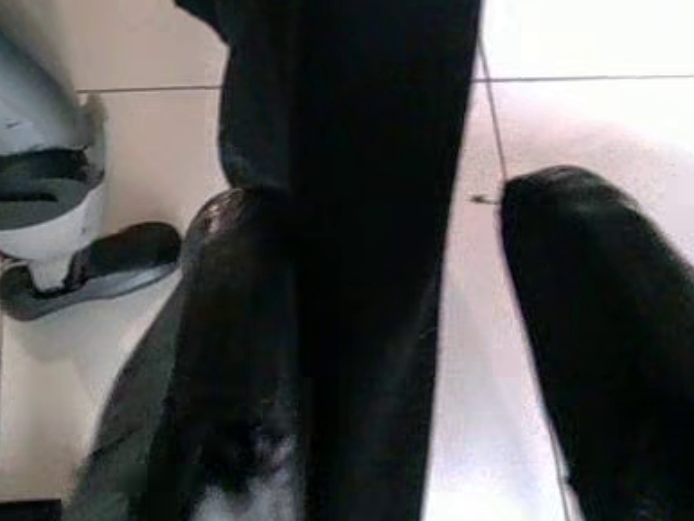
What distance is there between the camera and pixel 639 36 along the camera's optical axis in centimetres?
86.6

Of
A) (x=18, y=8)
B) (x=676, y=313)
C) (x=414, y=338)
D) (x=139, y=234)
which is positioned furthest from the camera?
(x=139, y=234)

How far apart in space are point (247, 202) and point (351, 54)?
0.076 ft

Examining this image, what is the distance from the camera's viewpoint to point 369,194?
0.087 m

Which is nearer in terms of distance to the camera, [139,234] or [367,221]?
[367,221]

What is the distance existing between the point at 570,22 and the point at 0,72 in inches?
28.53

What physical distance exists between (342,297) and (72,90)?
0.343 m

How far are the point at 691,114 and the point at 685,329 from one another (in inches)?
35.11

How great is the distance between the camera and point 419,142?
0.087m

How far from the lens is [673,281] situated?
0.230 ft

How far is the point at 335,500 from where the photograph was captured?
3.80 inches

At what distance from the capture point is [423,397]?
0.341 ft

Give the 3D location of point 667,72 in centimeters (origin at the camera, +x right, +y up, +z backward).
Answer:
(38.9, 22.8, -86.0)

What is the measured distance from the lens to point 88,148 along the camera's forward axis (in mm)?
422

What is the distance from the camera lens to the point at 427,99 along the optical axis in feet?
0.282

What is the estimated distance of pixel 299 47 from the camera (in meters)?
0.089

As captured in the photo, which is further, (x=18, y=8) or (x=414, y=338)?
(x=18, y=8)

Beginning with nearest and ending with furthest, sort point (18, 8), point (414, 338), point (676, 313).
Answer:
point (676, 313) < point (414, 338) < point (18, 8)

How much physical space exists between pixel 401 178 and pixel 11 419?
680 mm

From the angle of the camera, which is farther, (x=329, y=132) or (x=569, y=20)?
(x=569, y=20)

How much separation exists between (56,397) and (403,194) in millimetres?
669

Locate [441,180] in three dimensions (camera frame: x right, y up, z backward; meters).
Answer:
(0.012, 0.010, -0.088)

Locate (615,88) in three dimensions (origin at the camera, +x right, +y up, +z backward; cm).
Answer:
(32.1, 20.6, -84.9)
